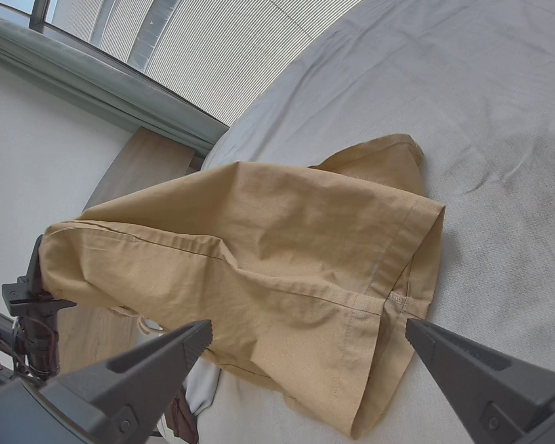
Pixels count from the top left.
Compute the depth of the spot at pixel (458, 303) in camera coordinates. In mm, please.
116 millimetres
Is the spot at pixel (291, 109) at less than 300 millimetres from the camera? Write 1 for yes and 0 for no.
0
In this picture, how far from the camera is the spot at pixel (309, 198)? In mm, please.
186 millimetres
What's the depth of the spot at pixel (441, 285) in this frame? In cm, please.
13.1 centimetres
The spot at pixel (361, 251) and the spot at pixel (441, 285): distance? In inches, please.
2.9 inches
